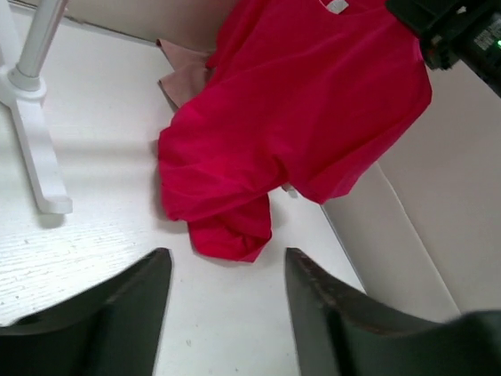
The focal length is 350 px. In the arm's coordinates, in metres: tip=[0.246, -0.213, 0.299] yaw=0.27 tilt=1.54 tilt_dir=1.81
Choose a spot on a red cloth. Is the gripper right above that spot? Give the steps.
Red cloth: at (314, 90)
Spot straight below the gripper: (51, 374)
Gap right in the picture ≈ 0.189 m
Gap up in the picture ≈ 0.362 m
Picture right, in the arm's axes = (cos(yaw), sin(yaw)) = (cos(0.27), sin(0.27)) = (0.964, 0.267)
Picture up, in the arm's axes = (-sin(yaw), cos(yaw)) = (-0.267, 0.964)
Move = gap right × picture right + gap up × picture up = 0.189 × (0.964, 0.267) + 0.362 × (-0.267, 0.964) = (0.086, 0.399) m
Goal = tip + move = (0.246, -0.213) + (0.086, 0.399) = (0.332, 0.186) m
Length of the move = √(0.086² + 0.399²) = 0.408 m
Lined up (within 0.02 m)? 0.408 ≥ 0.02, so no
